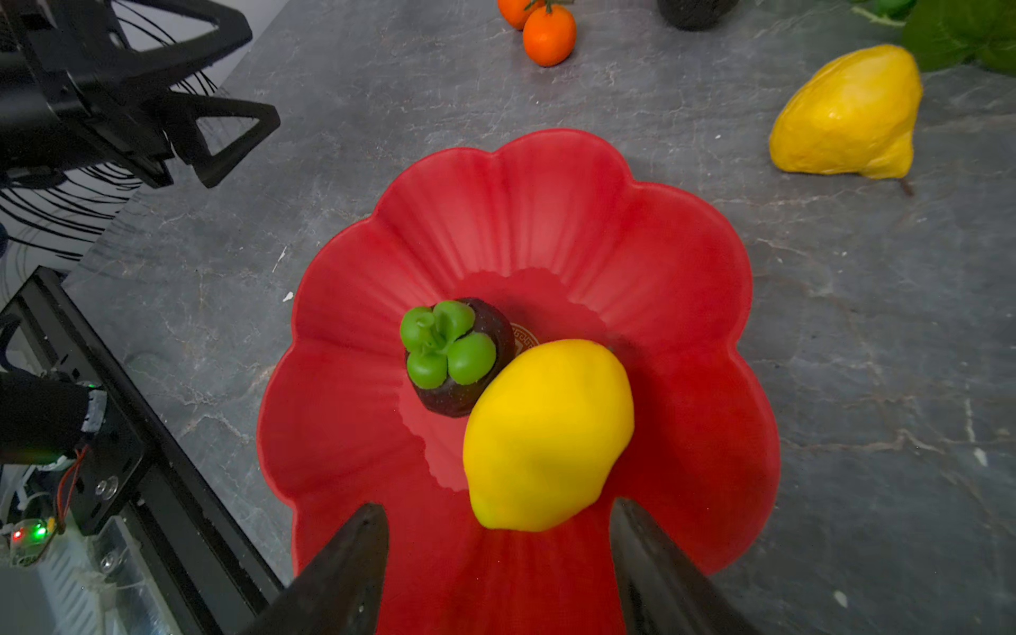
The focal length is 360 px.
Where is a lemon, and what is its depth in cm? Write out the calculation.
Position in the image: (543, 435)
Opposite edges: (465, 435), (631, 435)
Size in the image = 631 − 465 = 166 px
True size ≈ 7.0 cm
Depth = focal length × true size ÷ size in the image = 360 × 7.0 ÷ 166 = 15.2 cm
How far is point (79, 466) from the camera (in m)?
0.288
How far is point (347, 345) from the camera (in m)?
0.228
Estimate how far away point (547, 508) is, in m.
0.141
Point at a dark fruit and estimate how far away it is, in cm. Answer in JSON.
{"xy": [456, 358], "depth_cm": 16.1}
